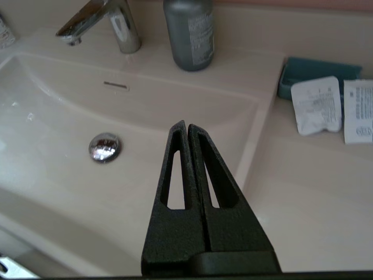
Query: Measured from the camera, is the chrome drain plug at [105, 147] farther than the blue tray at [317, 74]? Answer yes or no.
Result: yes
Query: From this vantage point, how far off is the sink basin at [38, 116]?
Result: Estimated at 0.581 m.
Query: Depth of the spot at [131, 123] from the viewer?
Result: Looks like 0.538 m.
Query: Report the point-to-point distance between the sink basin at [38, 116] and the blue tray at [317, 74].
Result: They're about 0.603 m apart.
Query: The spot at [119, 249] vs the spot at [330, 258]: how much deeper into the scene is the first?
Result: 0.076 m farther.
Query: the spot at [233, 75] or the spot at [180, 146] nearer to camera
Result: Going with the spot at [180, 146].
